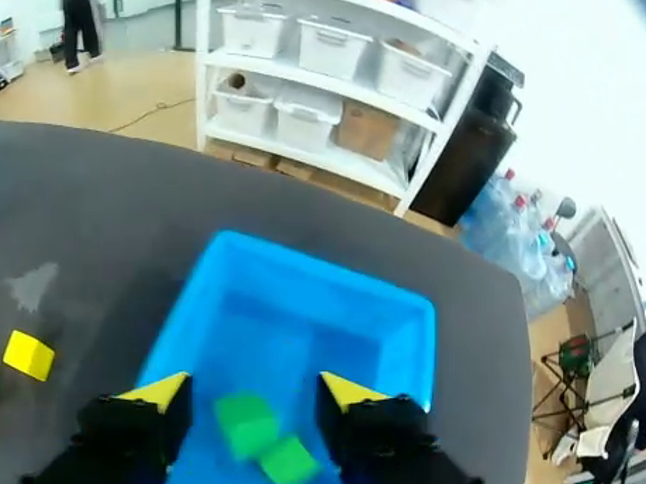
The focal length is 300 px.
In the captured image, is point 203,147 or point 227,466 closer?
point 227,466

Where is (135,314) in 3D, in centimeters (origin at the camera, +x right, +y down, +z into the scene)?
(-15.6, 6.0, 21.0)

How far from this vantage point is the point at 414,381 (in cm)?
18.3

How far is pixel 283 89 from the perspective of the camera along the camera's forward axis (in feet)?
4.314

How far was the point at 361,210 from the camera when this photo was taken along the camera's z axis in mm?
367

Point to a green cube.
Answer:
(245, 425)

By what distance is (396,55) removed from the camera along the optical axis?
3.222 ft

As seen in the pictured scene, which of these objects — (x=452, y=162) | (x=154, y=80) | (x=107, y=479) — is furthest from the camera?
(x=154, y=80)

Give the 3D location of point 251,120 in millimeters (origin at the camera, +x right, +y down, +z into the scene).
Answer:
(-321, -594, 1323)

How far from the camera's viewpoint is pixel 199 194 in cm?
31.3

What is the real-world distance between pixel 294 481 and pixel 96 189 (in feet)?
1.207

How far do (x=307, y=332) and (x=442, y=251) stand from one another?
221mm

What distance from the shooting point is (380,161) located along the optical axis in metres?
1.505

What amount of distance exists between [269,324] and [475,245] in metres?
1.480

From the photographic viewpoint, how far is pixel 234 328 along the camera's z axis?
228 millimetres

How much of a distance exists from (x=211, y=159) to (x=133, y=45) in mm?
3599

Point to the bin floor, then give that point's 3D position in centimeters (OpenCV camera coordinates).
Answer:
(297, 311), at (-2.1, 5.9, 24.6)

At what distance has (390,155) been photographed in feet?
5.185

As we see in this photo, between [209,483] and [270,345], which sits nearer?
[209,483]
